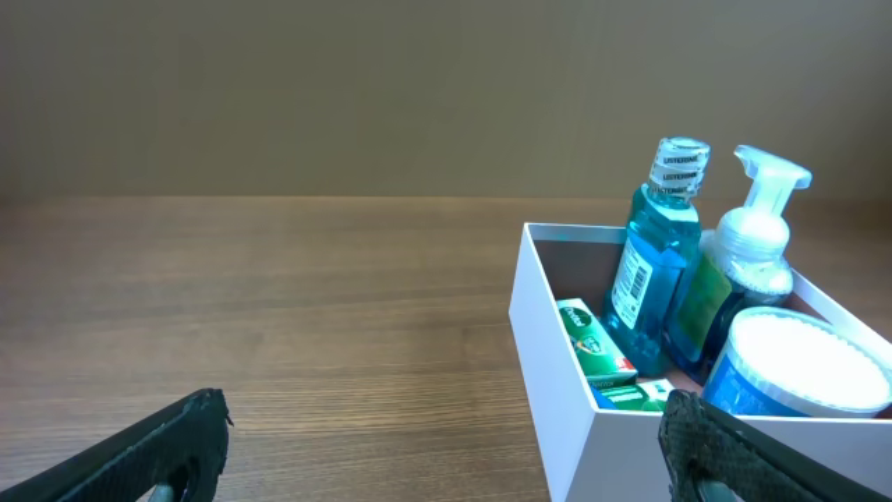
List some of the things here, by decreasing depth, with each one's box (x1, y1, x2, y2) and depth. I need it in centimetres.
1. green soap box: [556, 298, 637, 389], 32.2 cm
2. soap pump bottle: [666, 145, 813, 383], 30.6 cm
3. blue mouthwash bottle: [602, 137, 711, 376], 29.9 cm
4. green soap box: [599, 379, 673, 411], 29.6 cm
5. blue round container: [702, 307, 892, 418], 27.0 cm
6. white box: [510, 223, 892, 502], 21.7 cm

